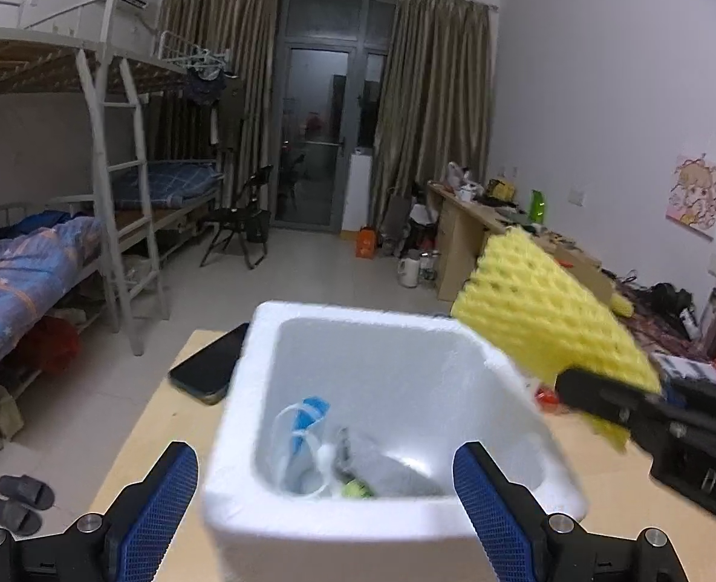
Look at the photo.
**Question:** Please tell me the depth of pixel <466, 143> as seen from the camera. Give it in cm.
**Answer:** From where the picture was taken, pixel <466, 143> is about 332.7 centimeters away.

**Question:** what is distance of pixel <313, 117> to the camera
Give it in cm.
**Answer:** From the lens, pixel <313, 117> is about 340.0 centimeters away.

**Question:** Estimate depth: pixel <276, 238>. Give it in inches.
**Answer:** The camera is separated from pixel <276, 238> by 136.6 inches.

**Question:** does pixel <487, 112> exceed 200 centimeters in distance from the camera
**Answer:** Yes.

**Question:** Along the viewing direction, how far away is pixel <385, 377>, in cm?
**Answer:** In this image, the depth of pixel <385, 377> is roughly 27.2 centimeters.

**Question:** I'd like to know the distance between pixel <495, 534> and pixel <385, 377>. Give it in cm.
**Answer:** distance from pixel <495, 534> to pixel <385, 377> is roughly 19.7 centimeters

